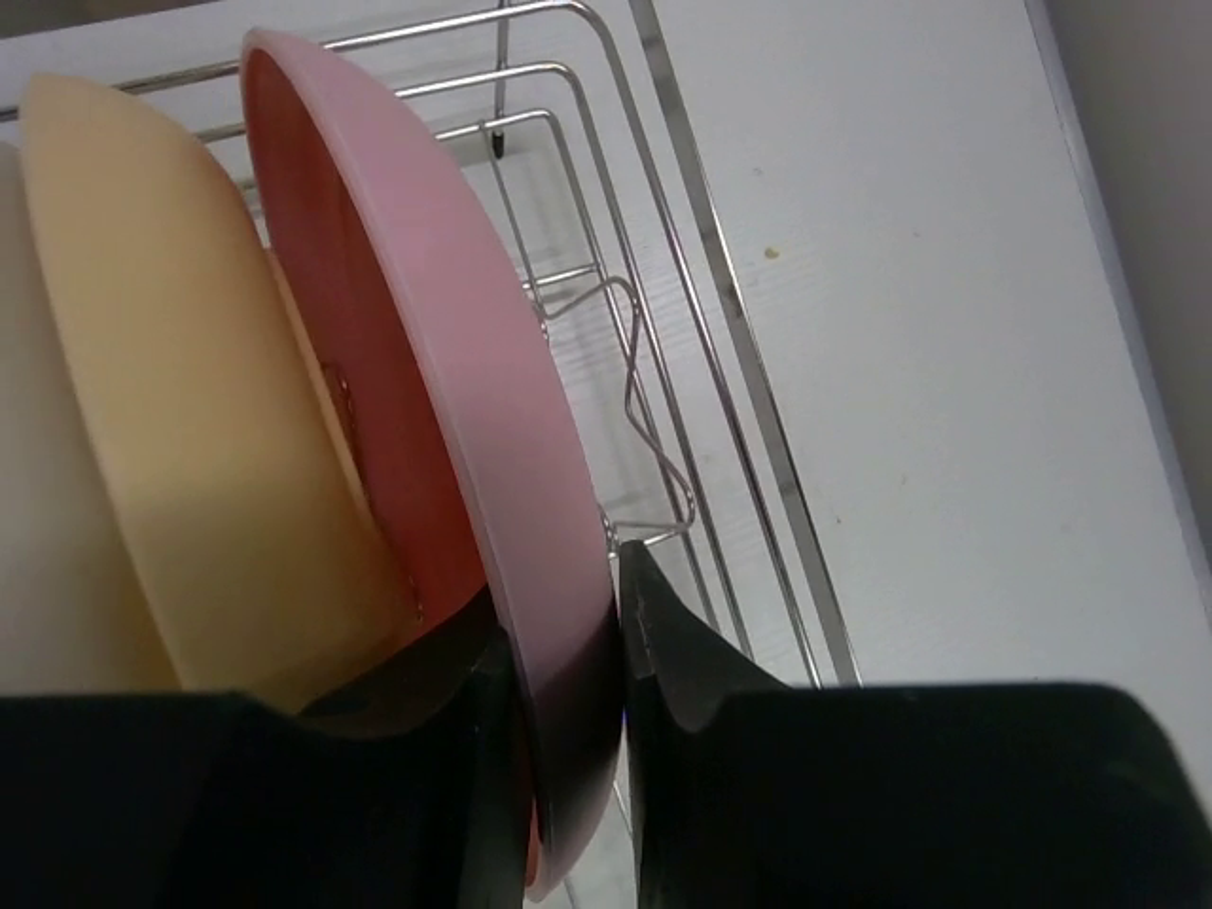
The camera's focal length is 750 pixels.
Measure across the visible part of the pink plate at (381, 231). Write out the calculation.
Physical span ≈ 12.4 cm
Edge pixels: (310, 43), (607, 795)
Apparent span = √((607 − 310)² + (795 − 43)²) = 809 px
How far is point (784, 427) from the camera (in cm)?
33.3
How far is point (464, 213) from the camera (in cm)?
10.5
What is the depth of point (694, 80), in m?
0.32
